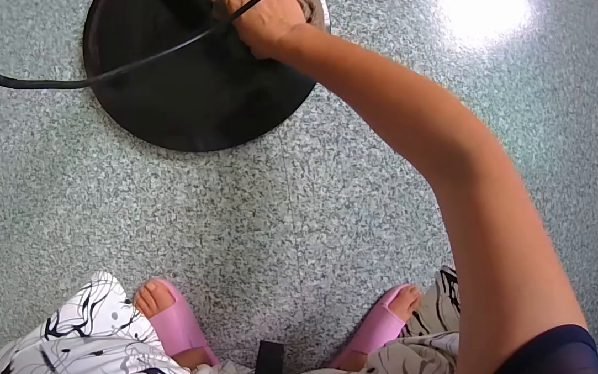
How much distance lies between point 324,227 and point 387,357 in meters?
0.266

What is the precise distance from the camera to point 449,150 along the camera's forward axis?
0.235 metres

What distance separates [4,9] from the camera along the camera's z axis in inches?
16.45

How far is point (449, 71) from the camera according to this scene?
48.5cm

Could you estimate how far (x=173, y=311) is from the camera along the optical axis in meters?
0.459

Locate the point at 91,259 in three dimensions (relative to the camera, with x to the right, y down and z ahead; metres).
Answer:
(-0.341, 0.121, 0.479)

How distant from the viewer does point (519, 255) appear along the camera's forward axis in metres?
0.158

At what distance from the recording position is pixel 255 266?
1.622 ft

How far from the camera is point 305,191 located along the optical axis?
48.6 cm

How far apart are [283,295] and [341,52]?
358 mm

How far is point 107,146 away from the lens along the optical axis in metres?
0.462

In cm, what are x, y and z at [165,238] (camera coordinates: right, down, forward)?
(-20.1, 7.8, 48.3)

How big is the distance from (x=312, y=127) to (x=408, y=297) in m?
0.288

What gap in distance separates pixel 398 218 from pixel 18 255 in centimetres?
68.0

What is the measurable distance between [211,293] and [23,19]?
0.619 meters

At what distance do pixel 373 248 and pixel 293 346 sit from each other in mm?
204

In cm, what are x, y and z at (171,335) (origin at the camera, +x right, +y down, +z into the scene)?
(-17.9, 22.0, 44.2)

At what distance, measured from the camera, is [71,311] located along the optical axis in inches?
8.68
